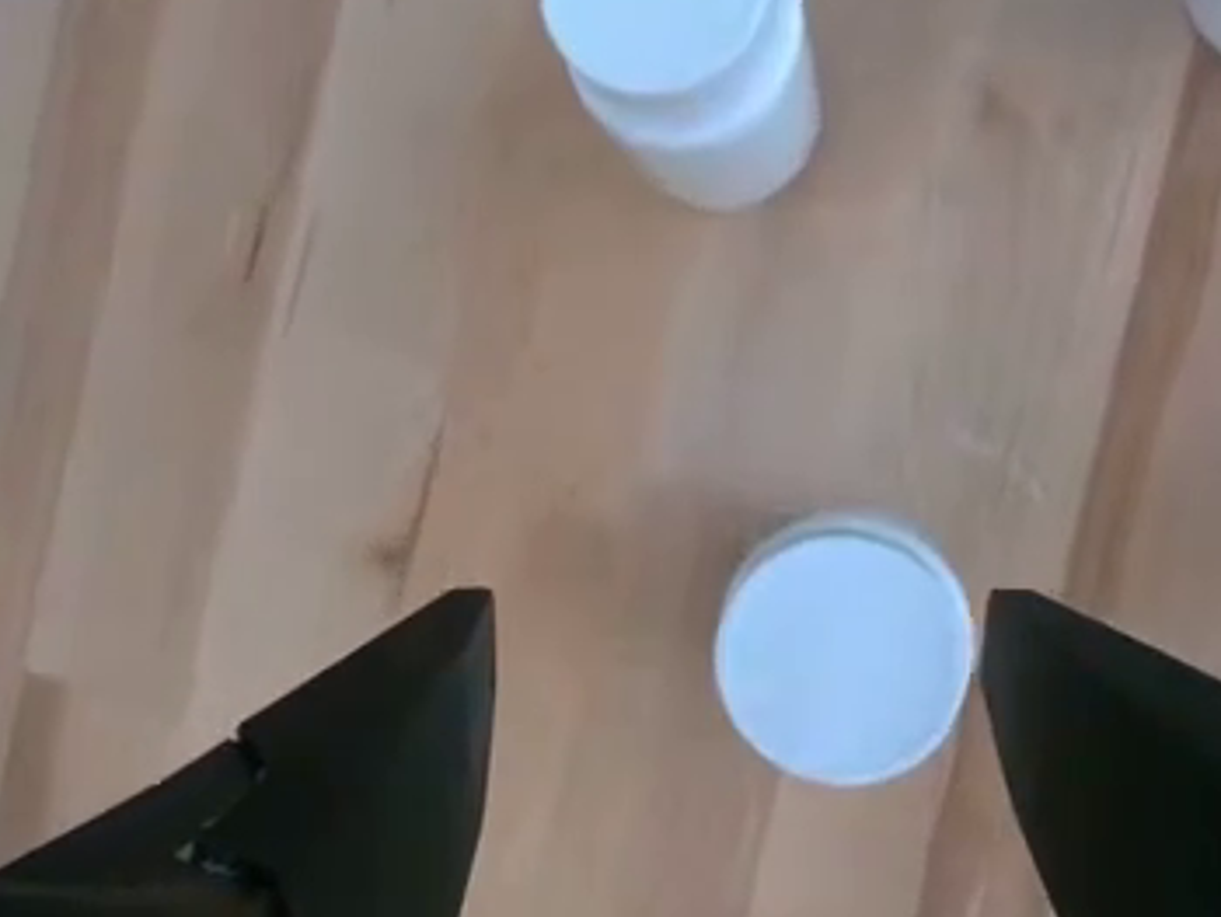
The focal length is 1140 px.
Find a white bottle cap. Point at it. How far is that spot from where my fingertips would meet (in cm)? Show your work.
Where the fingertips would meet: at (767, 651), depth ~ 10.9 cm
White bottle cap: at (845, 632), depth ~ 15.8 cm
Ahead = object depth - fingertip depth = 15.8 - 10.9 = 4.9 cm
Right of the fingertips ~ 1.6 cm
Down from the fingertips ~ 0.6 cm
Total distance = sqrt(ahead**2 + right**2 + down**2) = sqrt(4.9**2 + 1.6**2 + 0.6**2) = 5.2 cm
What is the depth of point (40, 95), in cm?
26.7
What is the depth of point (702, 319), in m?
0.23
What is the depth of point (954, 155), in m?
0.23
